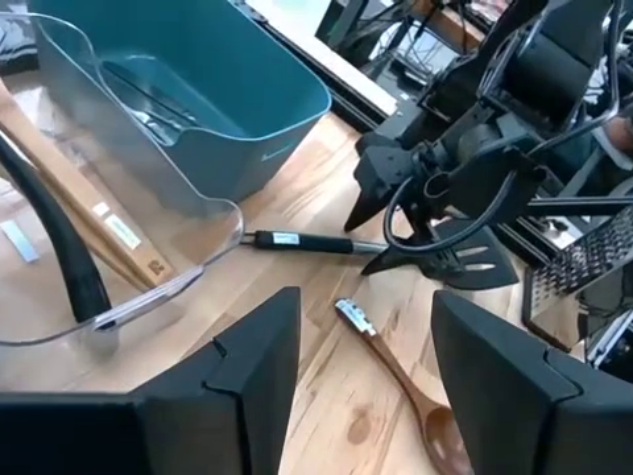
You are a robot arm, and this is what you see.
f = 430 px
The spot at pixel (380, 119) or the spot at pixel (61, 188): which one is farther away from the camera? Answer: the spot at pixel (380, 119)
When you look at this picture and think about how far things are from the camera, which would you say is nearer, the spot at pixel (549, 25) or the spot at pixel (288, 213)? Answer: the spot at pixel (549, 25)
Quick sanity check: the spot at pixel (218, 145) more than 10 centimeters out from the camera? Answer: yep
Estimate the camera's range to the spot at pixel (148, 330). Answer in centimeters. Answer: 33.7 centimeters
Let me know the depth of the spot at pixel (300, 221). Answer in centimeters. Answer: 48.9 centimeters
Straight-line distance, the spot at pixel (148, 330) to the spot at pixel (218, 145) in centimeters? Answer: 15.5 centimeters
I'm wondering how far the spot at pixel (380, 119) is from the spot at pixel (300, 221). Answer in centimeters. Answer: 30.3 centimeters
